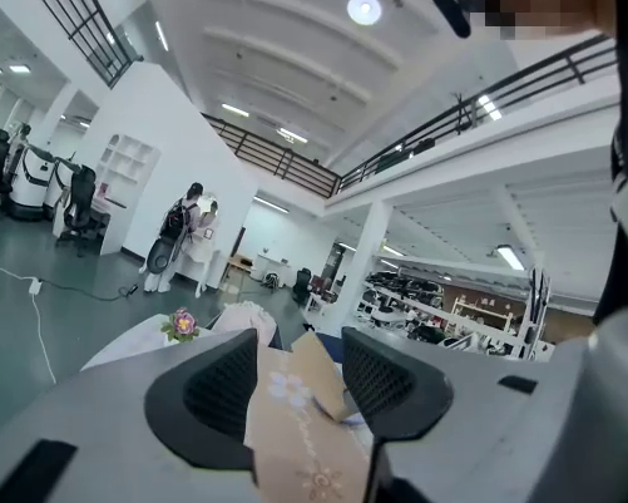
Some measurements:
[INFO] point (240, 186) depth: 2.89m
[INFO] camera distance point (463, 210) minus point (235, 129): -1.81m
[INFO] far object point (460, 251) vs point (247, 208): Point (460, 251)
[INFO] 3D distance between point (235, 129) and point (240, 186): 2.63m
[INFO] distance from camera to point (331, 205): 4.56m
